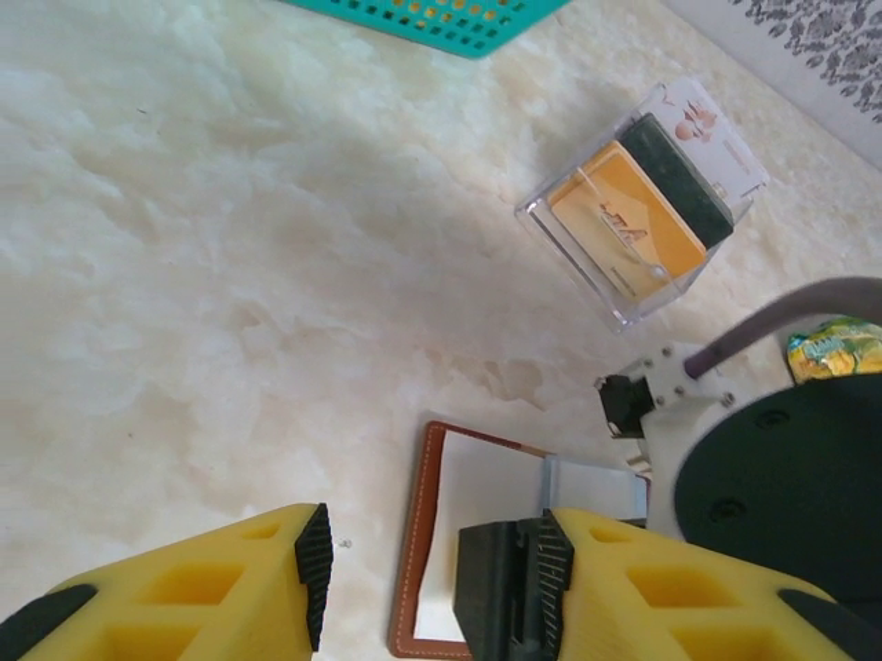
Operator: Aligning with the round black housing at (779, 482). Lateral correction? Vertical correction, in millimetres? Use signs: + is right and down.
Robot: (66, -1)
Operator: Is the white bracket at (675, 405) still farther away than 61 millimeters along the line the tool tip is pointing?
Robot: yes
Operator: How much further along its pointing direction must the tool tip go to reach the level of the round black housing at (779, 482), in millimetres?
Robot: 12
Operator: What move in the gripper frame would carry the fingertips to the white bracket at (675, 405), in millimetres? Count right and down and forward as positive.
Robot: (86, 36, 95)
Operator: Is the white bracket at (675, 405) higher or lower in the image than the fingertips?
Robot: higher
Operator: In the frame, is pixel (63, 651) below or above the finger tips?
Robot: below
